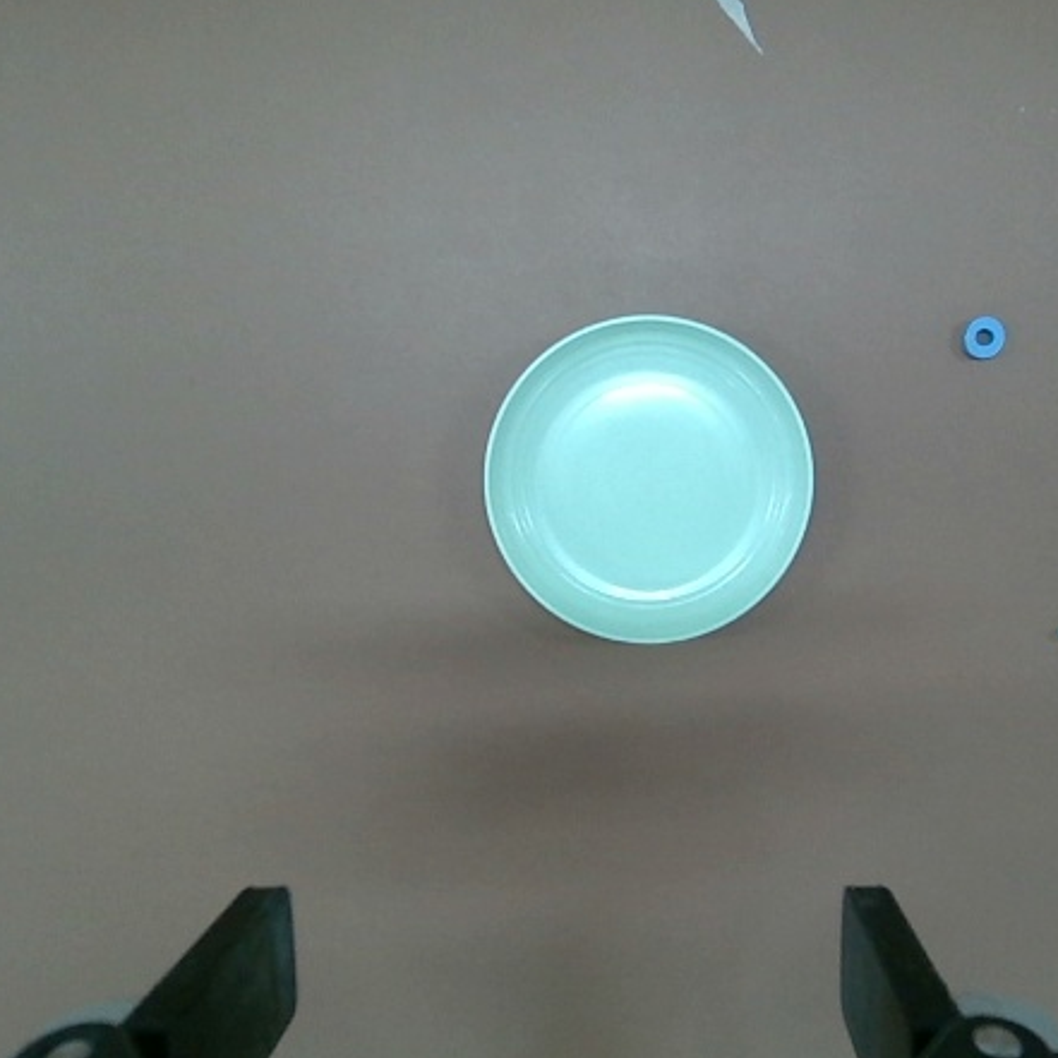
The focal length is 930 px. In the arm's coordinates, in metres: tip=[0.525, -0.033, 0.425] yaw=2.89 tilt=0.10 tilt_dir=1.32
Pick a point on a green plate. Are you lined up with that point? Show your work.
Green plate: at (651, 459)
Where the gripper would land: (612, 525)
Gap right in the image ≈ 0.025 m
Gap up in the image ≈ 0.040 m
Image right, in the arm's axes = (cos(yaw), sin(yaw)) = (cos(2.89), sin(2.89)) = (-0.969, 0.249)
Image up, in the arm's axes = (-sin(yaw), cos(yaw)) = (-0.249, -0.969)
Move = gap right × image right + gap up × image up = 0.025 × (-0.969, 0.249) + 0.040 × (-0.249, -0.969) = (-0.034, -0.033) m
New position = tip + move = (0.525, -0.033) + (-0.034, -0.033) = (0.491, -0.066) m
Length of the move = √((-0.034)² + (-0.033)²) = 0.047 m
Lined up (within 0.02 m)? 0.047 ≥ 0.02, so no
